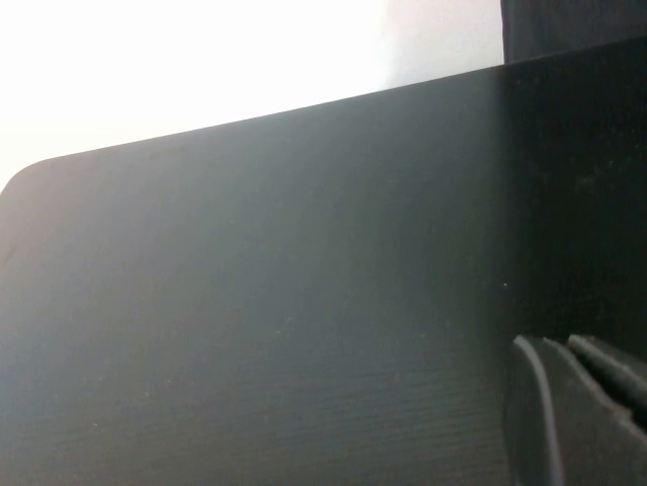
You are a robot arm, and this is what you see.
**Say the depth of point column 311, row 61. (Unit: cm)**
about 63.1 cm

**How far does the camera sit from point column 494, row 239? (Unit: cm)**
about 38.6 cm

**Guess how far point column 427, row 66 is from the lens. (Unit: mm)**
about 617 mm

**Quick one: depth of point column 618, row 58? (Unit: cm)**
about 48.2 cm

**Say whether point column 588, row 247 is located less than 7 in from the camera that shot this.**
nope

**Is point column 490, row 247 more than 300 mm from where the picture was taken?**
yep

